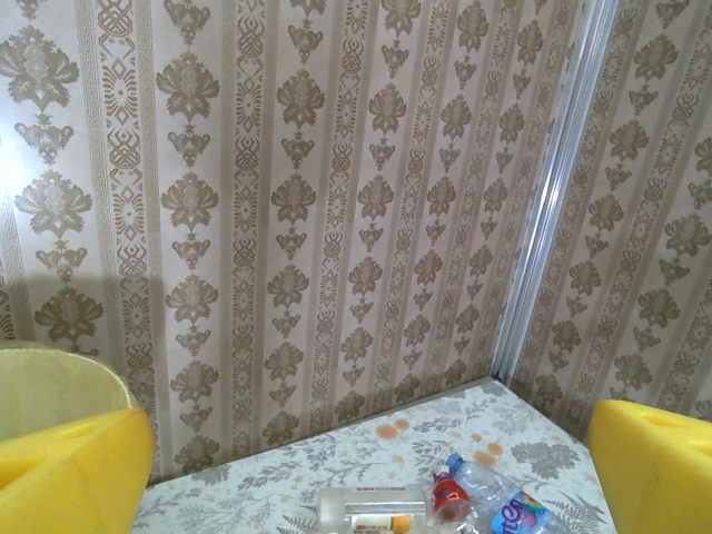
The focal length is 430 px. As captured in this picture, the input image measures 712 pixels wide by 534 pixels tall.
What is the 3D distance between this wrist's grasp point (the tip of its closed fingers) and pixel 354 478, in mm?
679

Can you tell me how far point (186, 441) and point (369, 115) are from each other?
56.6 cm

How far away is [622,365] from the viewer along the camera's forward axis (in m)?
0.823

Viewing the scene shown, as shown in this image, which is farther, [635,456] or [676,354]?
[676,354]

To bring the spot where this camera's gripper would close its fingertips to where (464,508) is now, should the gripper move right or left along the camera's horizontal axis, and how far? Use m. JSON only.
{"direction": "right", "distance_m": 0.152}

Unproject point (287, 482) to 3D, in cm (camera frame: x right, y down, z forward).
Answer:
(-11.4, 33.7, 67.7)

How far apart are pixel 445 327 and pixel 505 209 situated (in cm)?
27.0

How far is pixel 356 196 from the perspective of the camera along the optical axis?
0.670 m

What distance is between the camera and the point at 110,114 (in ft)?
1.516

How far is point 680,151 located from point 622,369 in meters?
0.405

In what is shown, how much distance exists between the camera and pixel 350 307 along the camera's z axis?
0.747 metres

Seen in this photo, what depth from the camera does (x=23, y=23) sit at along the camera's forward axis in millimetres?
401

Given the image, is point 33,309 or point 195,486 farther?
point 195,486

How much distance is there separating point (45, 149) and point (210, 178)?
171 mm

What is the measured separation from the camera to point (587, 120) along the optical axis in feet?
2.722

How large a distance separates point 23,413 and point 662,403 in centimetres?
95.3

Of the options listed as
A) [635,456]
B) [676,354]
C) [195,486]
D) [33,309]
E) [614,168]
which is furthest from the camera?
[614,168]

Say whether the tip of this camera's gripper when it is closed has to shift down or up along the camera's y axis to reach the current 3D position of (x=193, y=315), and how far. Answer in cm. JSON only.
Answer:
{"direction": "down", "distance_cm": 3.2}

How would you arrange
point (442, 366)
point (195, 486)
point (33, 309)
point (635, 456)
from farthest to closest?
1. point (442, 366)
2. point (195, 486)
3. point (33, 309)
4. point (635, 456)

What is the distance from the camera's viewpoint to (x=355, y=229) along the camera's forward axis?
0.692 m

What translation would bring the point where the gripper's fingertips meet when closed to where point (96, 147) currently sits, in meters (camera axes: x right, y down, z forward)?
(-0.288, -0.165, 0.372)

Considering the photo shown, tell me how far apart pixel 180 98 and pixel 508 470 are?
76.5 centimetres

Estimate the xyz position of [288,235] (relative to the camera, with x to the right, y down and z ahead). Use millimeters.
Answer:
(-104, -47, 633)

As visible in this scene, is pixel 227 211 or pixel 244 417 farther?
pixel 244 417

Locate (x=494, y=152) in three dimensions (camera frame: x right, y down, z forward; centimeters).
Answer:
(24.8, -21.2, 79.6)

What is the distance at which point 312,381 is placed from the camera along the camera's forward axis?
0.760 metres

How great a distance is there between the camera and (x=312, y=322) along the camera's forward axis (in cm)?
71.3
